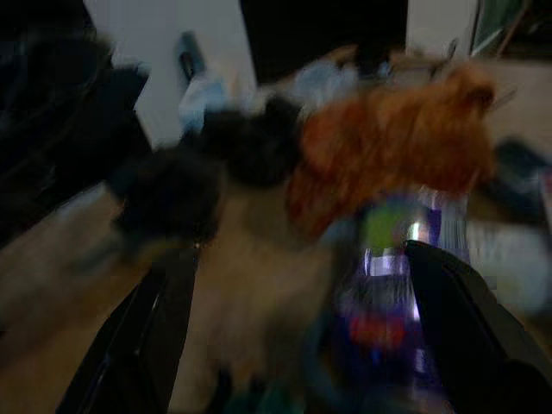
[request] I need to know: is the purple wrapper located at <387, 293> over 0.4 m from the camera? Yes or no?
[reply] No
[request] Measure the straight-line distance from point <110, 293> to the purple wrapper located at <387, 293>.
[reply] 0.212 m
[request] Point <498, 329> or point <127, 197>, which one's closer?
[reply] Point <498, 329>
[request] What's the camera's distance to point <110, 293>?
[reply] 0.271 m
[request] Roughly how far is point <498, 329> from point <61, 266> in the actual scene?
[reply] 0.329 m
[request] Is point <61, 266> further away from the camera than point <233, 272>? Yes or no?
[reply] Yes
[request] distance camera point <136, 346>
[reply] 0.066 m
